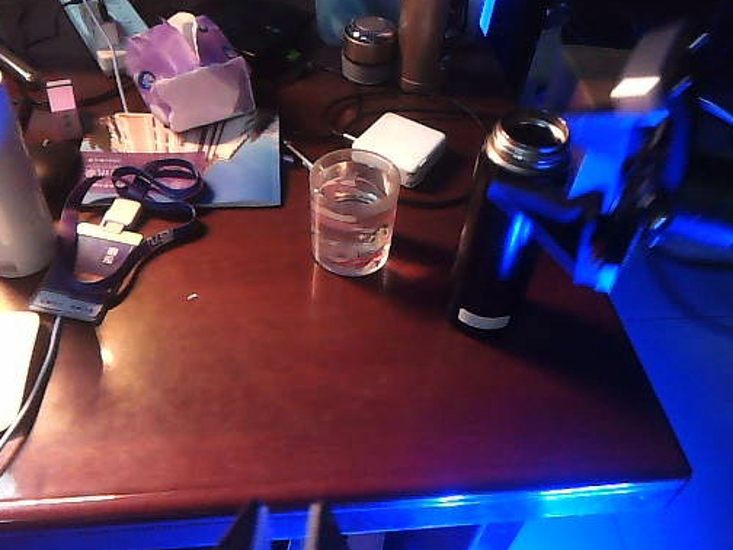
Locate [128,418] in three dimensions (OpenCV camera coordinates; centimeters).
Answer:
(-17.9, 10.8, 50.0)

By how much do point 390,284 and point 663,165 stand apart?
0.276 meters

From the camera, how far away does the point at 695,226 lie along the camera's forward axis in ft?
1.364

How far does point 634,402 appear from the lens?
0.544 meters

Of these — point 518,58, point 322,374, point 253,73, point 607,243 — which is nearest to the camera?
point 607,243

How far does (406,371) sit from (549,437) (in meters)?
0.120

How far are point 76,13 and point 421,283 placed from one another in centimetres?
58.9

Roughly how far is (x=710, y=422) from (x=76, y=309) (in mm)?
1433

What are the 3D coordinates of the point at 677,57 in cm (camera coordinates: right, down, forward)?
(16.7, -11.8, 35.7)

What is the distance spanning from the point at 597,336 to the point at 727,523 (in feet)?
3.410

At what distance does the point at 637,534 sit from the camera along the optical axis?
1.338 metres

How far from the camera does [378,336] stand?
0.568 m

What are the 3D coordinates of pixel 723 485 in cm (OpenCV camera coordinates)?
(74.5, 43.8, 142.1)

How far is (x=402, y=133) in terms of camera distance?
2.363ft

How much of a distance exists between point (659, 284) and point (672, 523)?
2.181ft

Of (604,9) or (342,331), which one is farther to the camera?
(604,9)

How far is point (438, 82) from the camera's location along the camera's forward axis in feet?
2.695

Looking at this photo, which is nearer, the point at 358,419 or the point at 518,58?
the point at 358,419

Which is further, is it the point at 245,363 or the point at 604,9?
the point at 604,9

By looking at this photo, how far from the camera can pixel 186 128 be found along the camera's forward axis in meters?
0.716

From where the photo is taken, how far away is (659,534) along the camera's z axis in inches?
52.79

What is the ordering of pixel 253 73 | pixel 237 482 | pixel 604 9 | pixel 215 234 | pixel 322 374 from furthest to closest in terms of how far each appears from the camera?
1. pixel 604 9
2. pixel 253 73
3. pixel 215 234
4. pixel 322 374
5. pixel 237 482

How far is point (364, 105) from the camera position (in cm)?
80.0
